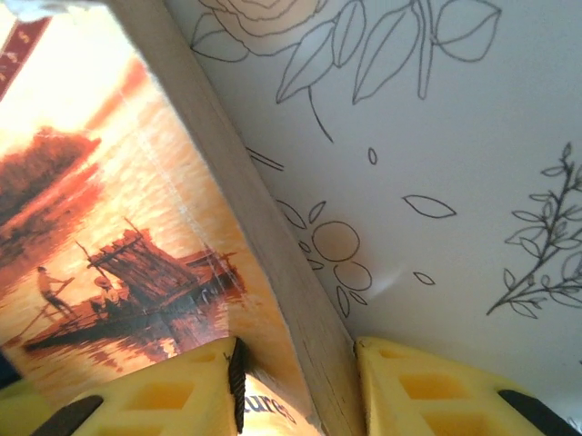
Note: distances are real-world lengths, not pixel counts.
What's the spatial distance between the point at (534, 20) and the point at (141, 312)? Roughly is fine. 10 centimeters
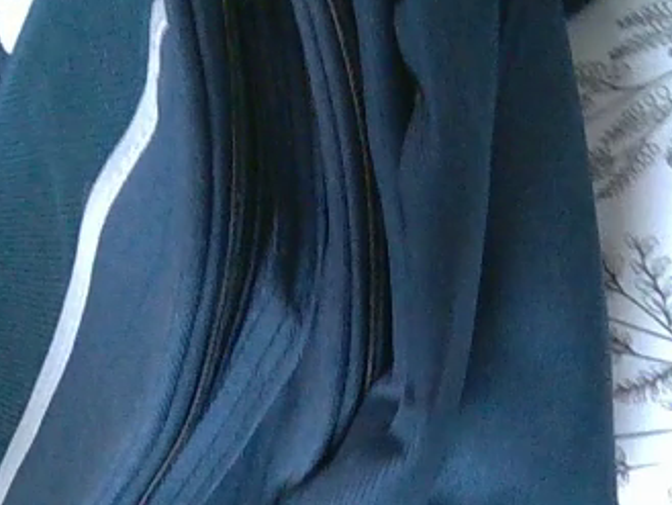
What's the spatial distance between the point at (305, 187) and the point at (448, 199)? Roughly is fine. 3 centimeters
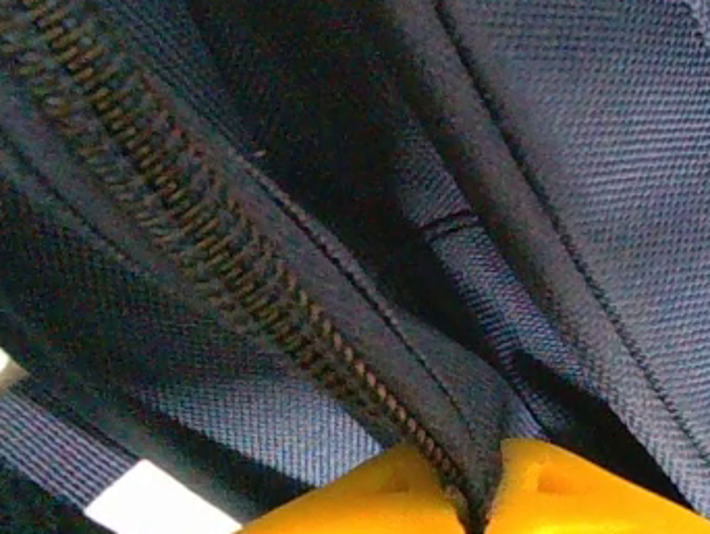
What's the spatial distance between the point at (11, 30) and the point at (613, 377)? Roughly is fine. 7 centimeters
